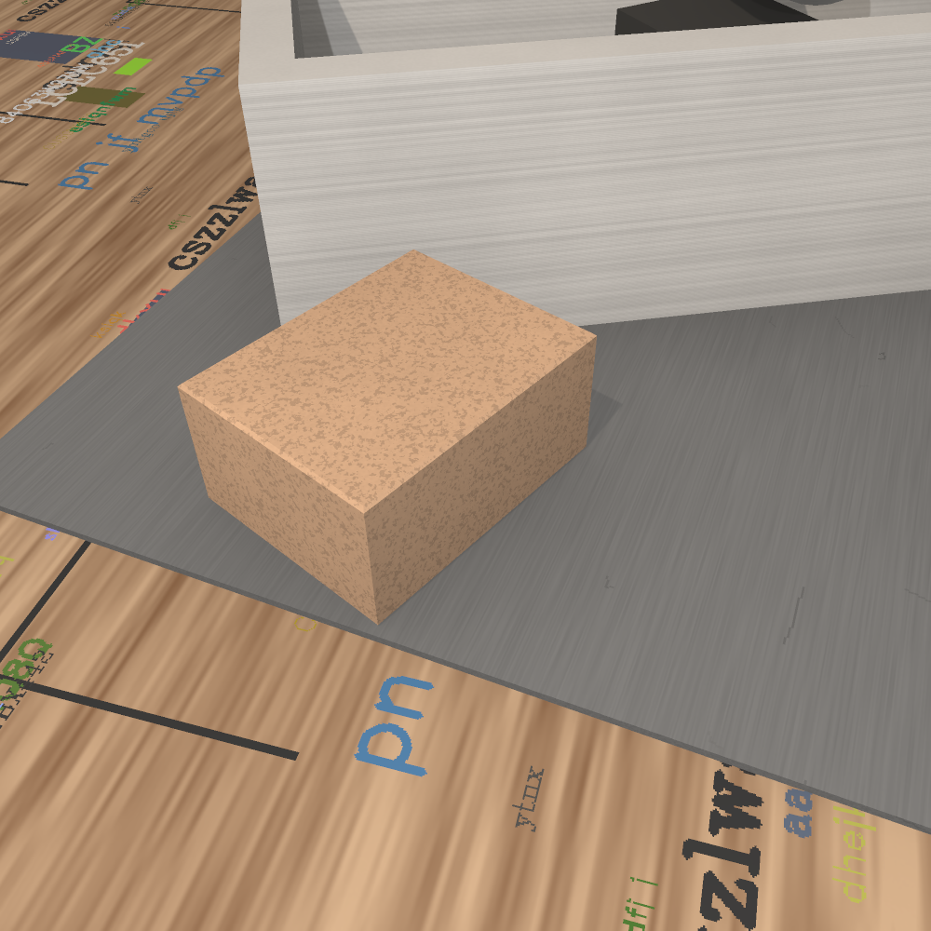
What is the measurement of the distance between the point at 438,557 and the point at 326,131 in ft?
0.34

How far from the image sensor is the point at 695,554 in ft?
0.69

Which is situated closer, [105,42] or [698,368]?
[698,368]

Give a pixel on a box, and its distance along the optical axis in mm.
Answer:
(391, 425), 189 mm

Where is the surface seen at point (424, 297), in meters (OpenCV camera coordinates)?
(-0.010, -0.039, 0.222)

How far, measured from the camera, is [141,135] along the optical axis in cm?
37.1

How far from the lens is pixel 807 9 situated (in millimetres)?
410

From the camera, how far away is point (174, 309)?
28.1cm

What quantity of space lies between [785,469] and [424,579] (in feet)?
0.30

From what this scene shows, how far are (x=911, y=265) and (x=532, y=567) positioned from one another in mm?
155

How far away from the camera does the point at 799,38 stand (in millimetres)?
227

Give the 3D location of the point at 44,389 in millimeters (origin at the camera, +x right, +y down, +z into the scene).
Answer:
(-113, -20, 258)

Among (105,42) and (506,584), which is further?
(105,42)

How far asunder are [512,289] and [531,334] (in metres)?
0.05

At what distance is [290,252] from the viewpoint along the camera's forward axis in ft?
0.80

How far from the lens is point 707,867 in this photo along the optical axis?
0.531 ft

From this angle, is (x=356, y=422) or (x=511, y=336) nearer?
(x=356, y=422)

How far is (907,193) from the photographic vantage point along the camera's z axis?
0.849 feet
